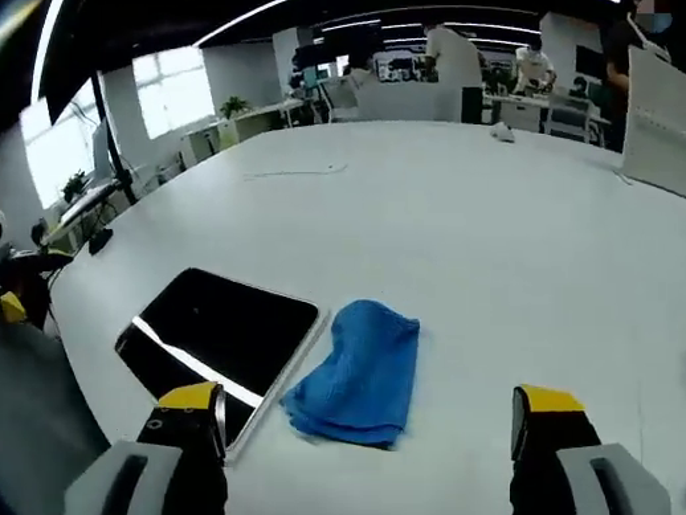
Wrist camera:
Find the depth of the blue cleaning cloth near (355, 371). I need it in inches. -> About 6.7 inches.
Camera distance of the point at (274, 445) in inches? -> About 6.0 inches.
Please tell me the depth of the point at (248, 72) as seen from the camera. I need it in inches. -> About 176.3 inches.
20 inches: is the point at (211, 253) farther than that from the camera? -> No.
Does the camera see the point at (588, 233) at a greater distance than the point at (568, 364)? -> Yes.
